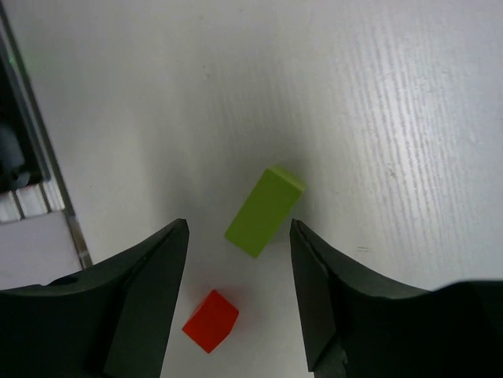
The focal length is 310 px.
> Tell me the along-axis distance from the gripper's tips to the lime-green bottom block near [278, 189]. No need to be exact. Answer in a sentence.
The remaining forward travel before the fingers are even with the lime-green bottom block is 3 cm.
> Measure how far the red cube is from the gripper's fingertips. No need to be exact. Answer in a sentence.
The gap between the jaw tips and the red cube is about 9 cm.
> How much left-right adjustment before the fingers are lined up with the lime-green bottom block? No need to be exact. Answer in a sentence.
Seen from the wrist camera, the lime-green bottom block is offset from the fingertips by 2 cm to the right.
